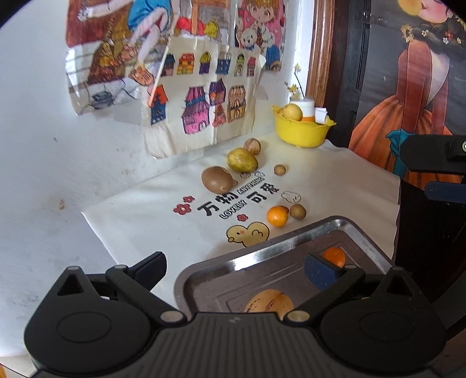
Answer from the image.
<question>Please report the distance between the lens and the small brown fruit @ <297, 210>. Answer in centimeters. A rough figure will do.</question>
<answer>Its depth is about 37 centimeters.</answer>
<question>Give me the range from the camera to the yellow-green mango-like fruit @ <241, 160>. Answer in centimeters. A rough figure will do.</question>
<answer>The camera is 47 centimeters from the yellow-green mango-like fruit @ <241, 160>.</answer>
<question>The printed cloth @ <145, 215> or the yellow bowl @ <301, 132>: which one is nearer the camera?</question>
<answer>That's the printed cloth.</answer>
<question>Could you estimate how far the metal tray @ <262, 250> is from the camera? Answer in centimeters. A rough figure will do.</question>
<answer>It's about 28 centimeters away.</answer>
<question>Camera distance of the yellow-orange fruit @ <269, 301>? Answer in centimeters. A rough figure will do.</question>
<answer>The camera is 20 centimeters from the yellow-orange fruit @ <269, 301>.</answer>
